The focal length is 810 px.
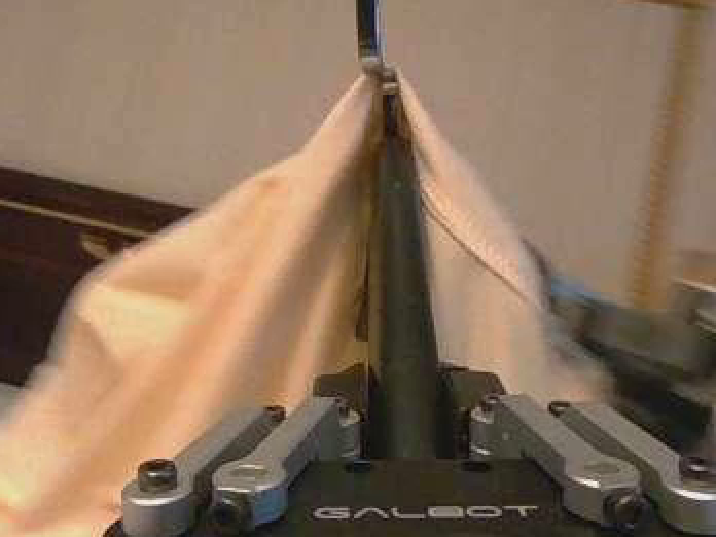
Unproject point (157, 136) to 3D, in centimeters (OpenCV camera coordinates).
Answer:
(-53.7, -35.4, 215.7)

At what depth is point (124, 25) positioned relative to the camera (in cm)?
218.8

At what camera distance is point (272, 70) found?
2.135 meters

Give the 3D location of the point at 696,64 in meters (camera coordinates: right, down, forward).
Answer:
(0.843, -0.507, 1.983)

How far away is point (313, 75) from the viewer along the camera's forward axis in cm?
212.1

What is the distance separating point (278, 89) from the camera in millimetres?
2129

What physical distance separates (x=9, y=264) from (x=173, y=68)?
0.667 meters

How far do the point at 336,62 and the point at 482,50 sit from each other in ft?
1.253

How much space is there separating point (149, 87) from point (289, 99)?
38.7 centimetres

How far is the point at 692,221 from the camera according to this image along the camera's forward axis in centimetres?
197.9

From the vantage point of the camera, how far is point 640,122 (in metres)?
2.014

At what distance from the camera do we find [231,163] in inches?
83.43

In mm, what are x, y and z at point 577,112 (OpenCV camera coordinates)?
(557, -399, 2041)

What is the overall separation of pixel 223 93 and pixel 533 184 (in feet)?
2.787

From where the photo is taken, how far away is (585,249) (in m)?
2.019

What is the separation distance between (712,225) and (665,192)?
138 millimetres

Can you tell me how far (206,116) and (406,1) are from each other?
2.006 feet

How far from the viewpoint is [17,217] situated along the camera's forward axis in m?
2.107
